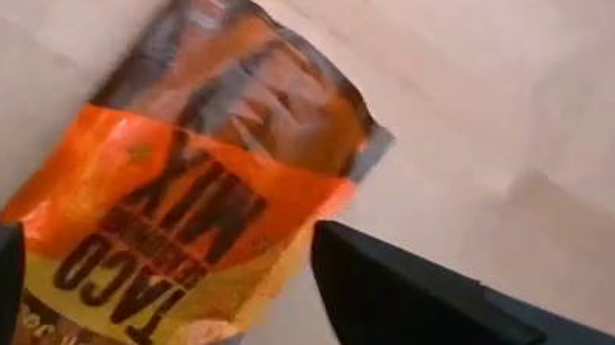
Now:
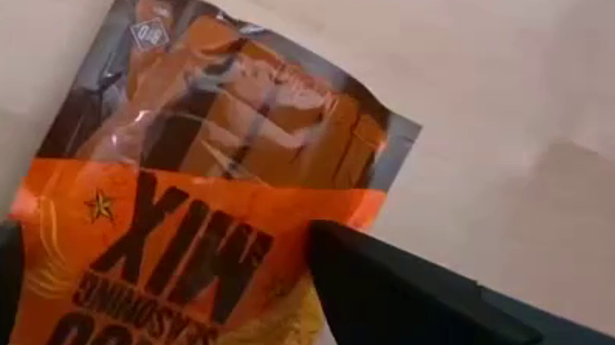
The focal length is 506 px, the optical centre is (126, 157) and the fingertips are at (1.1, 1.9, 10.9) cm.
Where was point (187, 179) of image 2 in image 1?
[212, 143]
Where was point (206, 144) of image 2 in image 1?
[234, 118]
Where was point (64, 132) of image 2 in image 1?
[120, 87]
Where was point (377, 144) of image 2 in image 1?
[358, 144]
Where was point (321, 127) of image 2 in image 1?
[322, 122]
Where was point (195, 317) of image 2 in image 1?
[193, 256]
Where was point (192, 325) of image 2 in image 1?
[189, 261]
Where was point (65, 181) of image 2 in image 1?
[111, 127]
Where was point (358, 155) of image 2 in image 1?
[343, 150]
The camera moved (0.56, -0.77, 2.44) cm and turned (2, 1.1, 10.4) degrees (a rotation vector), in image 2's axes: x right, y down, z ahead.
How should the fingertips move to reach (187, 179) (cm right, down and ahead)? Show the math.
In image 1: (212, 143)
Lens distortion: small
With the camera's turn undone = (212, 143) rotated by (-2, -1.1, -10.4) degrees = (200, 146)
Disparity in y = 146 - 179 = -33 px
Pixels from centre = 146 - 157 = -11 px
Depth = (focal length * move down - pixels from centre * move ahead) / disparity = (506 * (-0.77) - (-11) * 2.44) / (-33) = (-389.62 - (-26.84)) / (-33) = -362.78 / (-33) = 11.0 cm
Right of the camera = (x - centre x) * depth / focal length = (187 - 126) * 11.0 / 506 = 1.3 cm
Down from the camera = (y - centre y) * depth / focal length = (179 - 157) * 11.0 / 506 = 0.5 cm
From the fingertips = (right, down, depth) - fingertips = (1.3, 0.5, 11.0) - (1.1, 1.9, 10.9) = (0.2, -1.4, 0.1) cm
Between the fingers? maybe
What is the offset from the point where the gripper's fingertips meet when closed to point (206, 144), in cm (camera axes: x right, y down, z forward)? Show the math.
In image 1: (234, 118)
Lens distortion: small
With the camera's turn undone = (234, 118) rotated by (-2, -1.1, -10.4) degrees = (217, 118)
Disparity in y = 118 - 144 = -26 px
Pixels from centre = 118 - 157 = -39 px
Depth = (focal length * move down - pixels from centre * move ahead) / disparity = (506 * (-0.77) - (-39) * 2.44) / (-26) = (-389.62 - (-95.16)) / (-26) = -294.46 / (-26) = 11.3 cm
Right of the camera = (x - centre x) * depth / focal length = (206 - 126) * 11.3 / 506 = 1.8 cm
Down from the camera = (y - centre y) * depth / focal length = (144 - 157) * 11.3 / 506 = -0.3 cm
From the fingertips = (right, down, depth) - fingertips = (1.8, -0.3, 11.3) - (1.1, 1.9, 10.9) = (0.7, -2.2, 0.4) cm
Between the fingers? no
